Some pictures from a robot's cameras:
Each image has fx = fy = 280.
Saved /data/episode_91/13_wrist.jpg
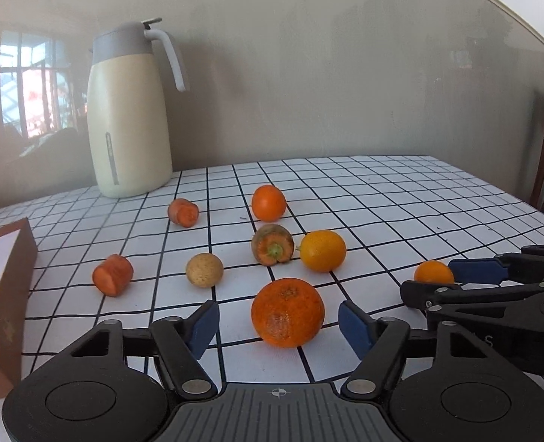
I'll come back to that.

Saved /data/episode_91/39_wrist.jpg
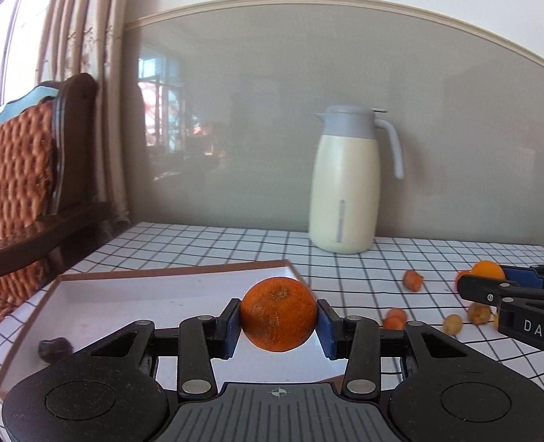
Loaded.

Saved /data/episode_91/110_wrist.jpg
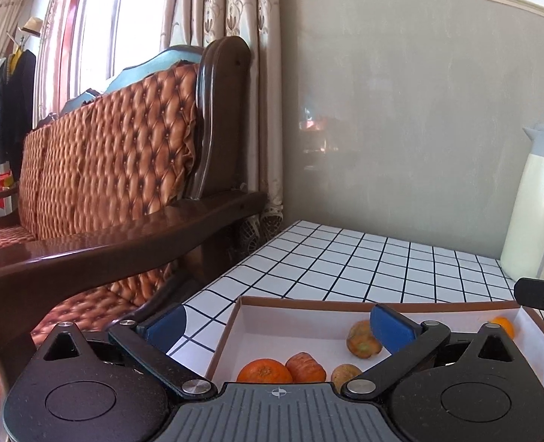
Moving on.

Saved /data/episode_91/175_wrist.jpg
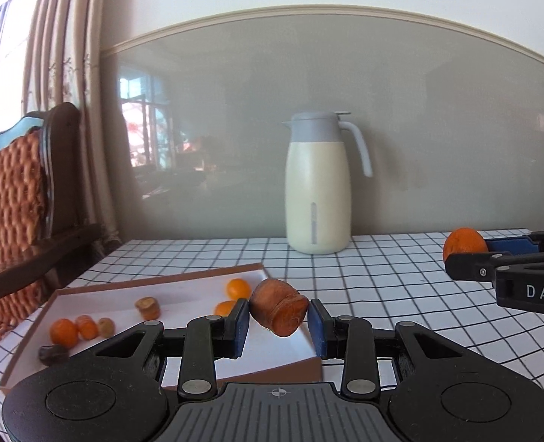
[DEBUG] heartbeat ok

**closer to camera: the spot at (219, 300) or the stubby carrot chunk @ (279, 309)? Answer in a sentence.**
Of the spot at (219, 300) and the stubby carrot chunk @ (279, 309), the one in front from the camera's view is the stubby carrot chunk @ (279, 309).

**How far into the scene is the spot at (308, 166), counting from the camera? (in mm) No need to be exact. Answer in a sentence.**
Seen from the camera, the spot at (308, 166) lies at a depth of 511mm.

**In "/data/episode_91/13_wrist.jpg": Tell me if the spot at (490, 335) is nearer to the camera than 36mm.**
No.

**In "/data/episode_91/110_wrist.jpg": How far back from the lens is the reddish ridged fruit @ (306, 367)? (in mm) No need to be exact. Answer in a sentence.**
The z-distance from the camera to the reddish ridged fruit @ (306, 367) is 199mm.

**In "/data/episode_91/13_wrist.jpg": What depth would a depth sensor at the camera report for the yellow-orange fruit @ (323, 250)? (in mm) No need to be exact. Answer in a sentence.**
The estimated depth of the yellow-orange fruit @ (323, 250) from the camera is 212mm.

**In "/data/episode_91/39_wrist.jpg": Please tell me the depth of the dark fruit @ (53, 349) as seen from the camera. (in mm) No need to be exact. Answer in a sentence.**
The dark fruit @ (53, 349) appears at a camera distance of 202mm.

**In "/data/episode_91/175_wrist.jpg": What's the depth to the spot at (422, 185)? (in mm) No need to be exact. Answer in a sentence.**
Relative to the camera, the spot at (422, 185) sits at a depth of 627mm.

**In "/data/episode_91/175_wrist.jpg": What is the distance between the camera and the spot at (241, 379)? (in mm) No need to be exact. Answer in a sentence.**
In camera coordinates, the spot at (241, 379) has a depth of 200mm.

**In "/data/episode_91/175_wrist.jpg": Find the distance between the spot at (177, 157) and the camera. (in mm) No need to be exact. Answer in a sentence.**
Looking through the camera, the spot at (177, 157) is about 675mm away.

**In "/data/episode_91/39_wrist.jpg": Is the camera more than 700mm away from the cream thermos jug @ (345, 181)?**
No.

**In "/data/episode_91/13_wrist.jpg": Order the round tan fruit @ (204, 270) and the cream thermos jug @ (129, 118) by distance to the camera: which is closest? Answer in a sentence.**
Between the round tan fruit @ (204, 270) and the cream thermos jug @ (129, 118), the one that comes first in depth is the round tan fruit.

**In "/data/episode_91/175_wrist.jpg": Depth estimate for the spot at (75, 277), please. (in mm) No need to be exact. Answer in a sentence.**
The scene depth at the spot at (75, 277) is 567mm.

